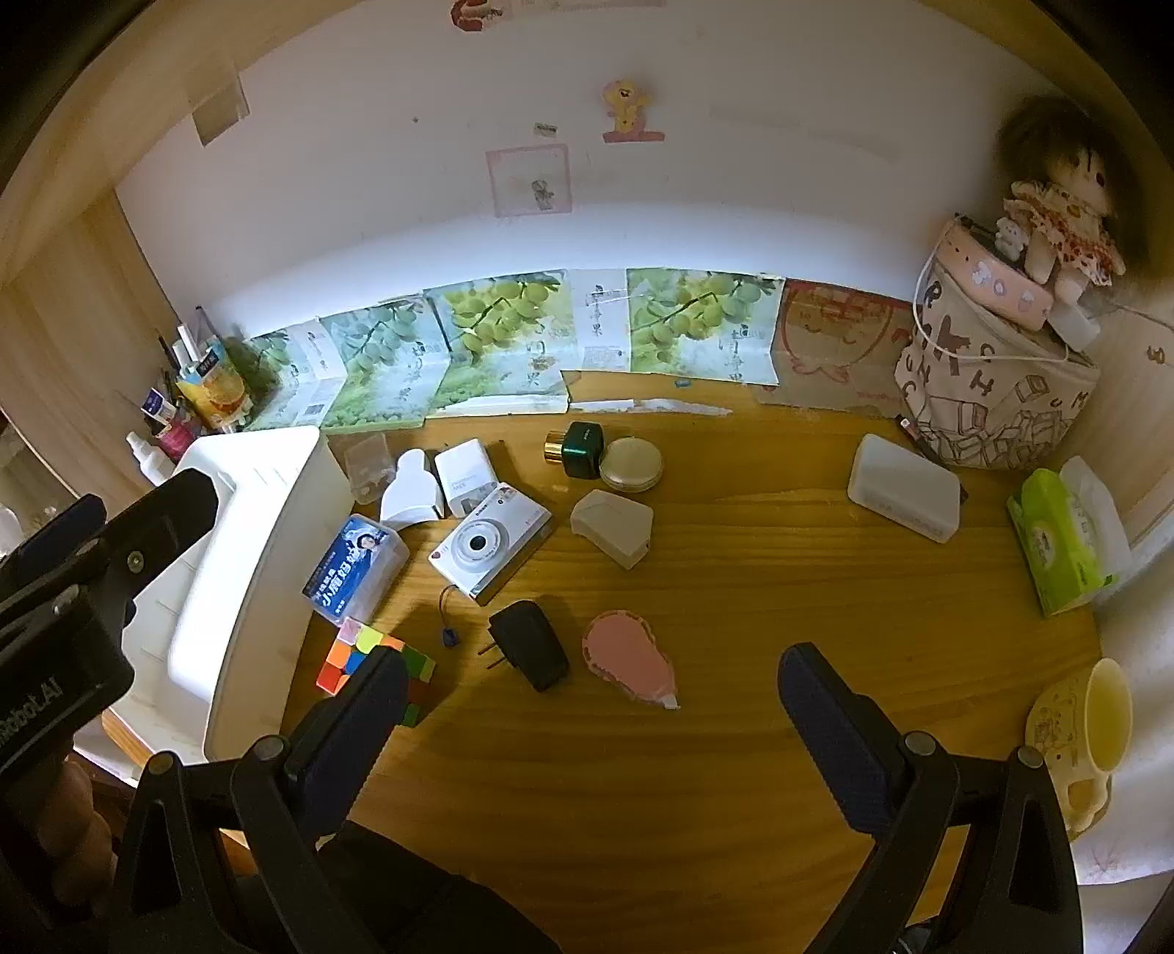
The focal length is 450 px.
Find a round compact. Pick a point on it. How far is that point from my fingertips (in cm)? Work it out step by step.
Where the fingertips would meet: at (598, 643), depth ≈ 12.9 cm
Round compact: at (633, 465), depth ≈ 36.4 cm
Forward = object depth − fingertip depth = 36.4 − 12.9 = 23.5 cm
Right of the fingertips ≈ 3.1 cm
Down from the fingertips ≈ -7.9 cm
Total distance = √(forward² + right² + down²) = √(23.5² + 3.1² + (-7.9)²) = 25.0 cm
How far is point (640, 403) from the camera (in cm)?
42.4
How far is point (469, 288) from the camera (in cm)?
41.0
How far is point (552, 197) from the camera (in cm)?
32.6
